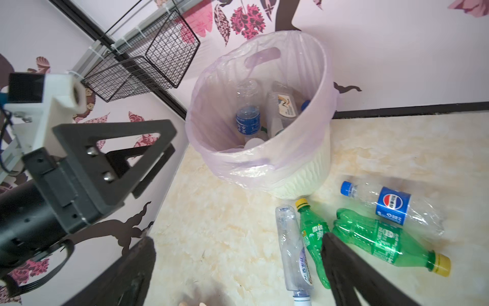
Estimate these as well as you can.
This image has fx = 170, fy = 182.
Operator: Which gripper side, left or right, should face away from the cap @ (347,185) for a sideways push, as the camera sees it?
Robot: left
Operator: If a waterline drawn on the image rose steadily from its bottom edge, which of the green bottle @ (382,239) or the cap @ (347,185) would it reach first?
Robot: the green bottle
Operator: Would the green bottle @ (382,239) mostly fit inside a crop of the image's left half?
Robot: no
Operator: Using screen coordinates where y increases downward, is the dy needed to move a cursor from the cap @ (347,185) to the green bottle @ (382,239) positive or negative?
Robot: positive
